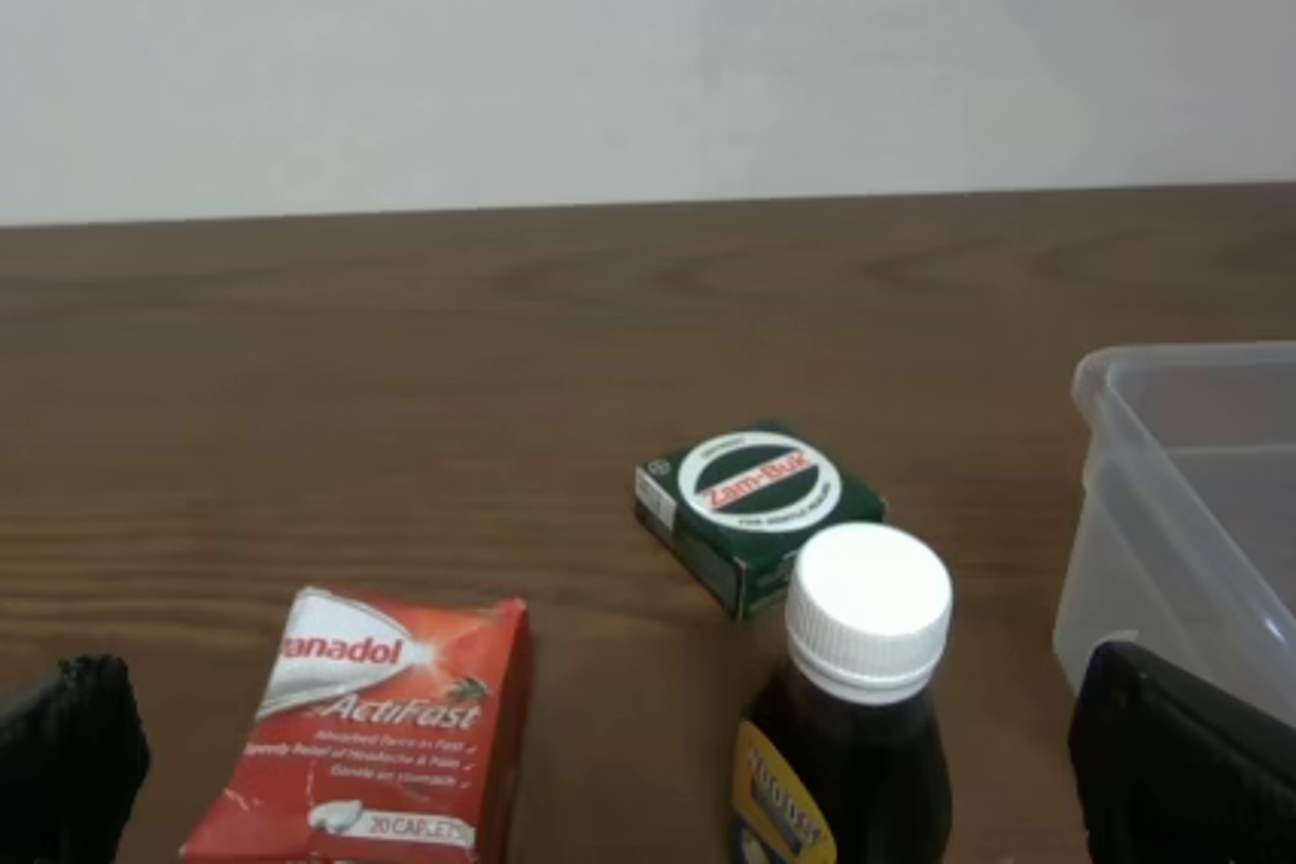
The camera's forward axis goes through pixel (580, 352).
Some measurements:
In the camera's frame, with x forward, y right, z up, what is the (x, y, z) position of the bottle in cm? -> (19.8, 5.2, -8.9)
